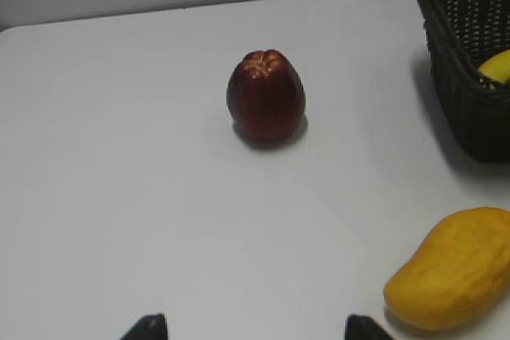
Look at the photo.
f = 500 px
Of the yellow-orange mango at <460, 266> and the basket at <499, 120>, the one sitting further away is the basket.
The dark red apple at <266, 96> is roughly 7.2cm across.
